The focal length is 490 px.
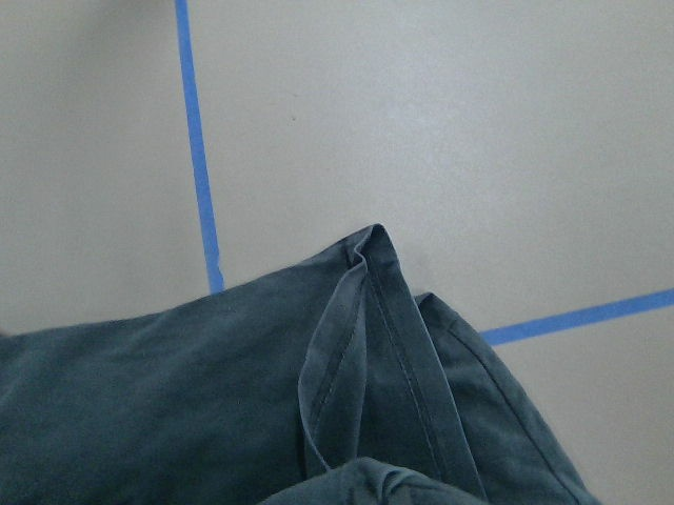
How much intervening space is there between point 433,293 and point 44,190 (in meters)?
0.281

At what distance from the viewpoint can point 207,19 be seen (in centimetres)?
39.9

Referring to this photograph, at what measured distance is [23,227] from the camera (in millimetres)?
337

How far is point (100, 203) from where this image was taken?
0.342 m

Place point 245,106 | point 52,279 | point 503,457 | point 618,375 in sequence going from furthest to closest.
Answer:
point 245,106, point 52,279, point 618,375, point 503,457

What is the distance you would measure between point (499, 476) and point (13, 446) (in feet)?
0.890

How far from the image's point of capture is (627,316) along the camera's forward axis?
0.300 m

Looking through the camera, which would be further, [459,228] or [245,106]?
[245,106]

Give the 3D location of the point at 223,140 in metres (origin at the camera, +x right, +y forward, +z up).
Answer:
(-0.084, 0.356, 0.081)

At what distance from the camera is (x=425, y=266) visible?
0.316 meters

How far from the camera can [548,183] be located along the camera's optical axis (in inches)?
13.15

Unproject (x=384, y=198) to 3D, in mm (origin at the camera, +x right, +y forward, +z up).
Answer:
(32, 335, 36)

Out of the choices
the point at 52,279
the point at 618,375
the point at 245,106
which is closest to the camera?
the point at 618,375

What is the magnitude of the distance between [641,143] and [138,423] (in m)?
0.376

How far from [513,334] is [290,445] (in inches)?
5.85

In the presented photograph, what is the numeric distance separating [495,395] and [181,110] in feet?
0.965

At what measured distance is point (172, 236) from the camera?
330mm

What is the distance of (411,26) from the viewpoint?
0.388 meters

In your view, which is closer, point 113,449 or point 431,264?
point 113,449

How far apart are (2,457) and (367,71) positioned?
34.6cm

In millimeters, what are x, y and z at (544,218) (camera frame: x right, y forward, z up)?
(138, 325, 22)

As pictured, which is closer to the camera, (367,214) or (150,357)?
(150,357)

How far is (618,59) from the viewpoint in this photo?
14.54 inches
